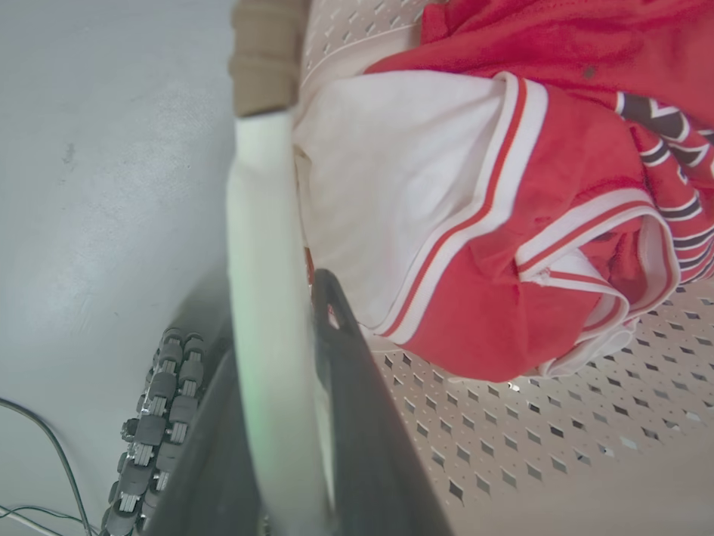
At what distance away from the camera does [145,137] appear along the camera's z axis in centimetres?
32.6

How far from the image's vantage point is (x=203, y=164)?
346 mm

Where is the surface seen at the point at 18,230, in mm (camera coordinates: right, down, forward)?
(-338, -38, 324)

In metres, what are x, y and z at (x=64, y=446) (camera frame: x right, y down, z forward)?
(-0.361, 0.224, 0.413)

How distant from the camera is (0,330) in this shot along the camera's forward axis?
1.136ft

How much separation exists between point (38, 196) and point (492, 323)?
411 millimetres

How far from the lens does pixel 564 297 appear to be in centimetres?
21.8

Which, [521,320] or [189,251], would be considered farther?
[189,251]

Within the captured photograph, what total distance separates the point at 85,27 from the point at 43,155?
4.85 inches

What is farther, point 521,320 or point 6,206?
point 6,206

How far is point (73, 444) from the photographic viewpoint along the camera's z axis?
41.5 centimetres

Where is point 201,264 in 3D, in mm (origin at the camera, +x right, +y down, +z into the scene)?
(-167, -4, 381)

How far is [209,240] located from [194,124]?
0.380 ft

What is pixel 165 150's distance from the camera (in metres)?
0.333

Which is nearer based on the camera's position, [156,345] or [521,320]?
[521,320]

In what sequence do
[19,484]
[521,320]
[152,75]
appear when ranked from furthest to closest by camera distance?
[19,484] > [152,75] > [521,320]

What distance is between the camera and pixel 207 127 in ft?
1.104

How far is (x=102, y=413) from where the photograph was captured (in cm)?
41.1

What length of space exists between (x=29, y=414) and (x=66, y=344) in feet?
0.366

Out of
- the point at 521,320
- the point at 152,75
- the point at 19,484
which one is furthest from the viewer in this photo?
the point at 19,484

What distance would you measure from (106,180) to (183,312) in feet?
0.523

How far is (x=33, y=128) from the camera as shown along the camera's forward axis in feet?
0.979

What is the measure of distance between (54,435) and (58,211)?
283 mm
